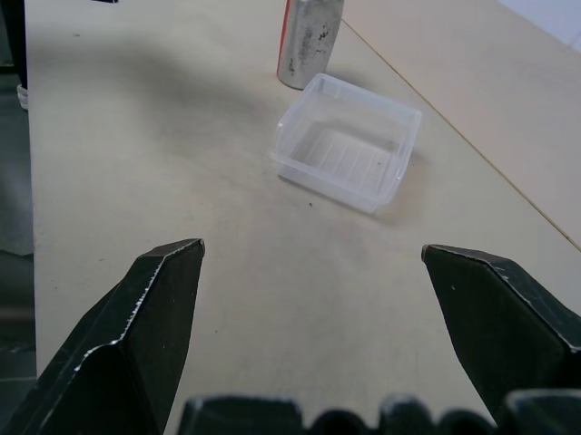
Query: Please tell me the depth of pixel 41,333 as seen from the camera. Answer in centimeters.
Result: 18.8 cm.
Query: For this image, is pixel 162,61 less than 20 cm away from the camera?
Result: No.
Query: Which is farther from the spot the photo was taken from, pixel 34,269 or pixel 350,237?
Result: Pixel 350,237.
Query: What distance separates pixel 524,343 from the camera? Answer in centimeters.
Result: 6.5 cm.
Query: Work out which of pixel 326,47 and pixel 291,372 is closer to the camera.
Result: Pixel 291,372.
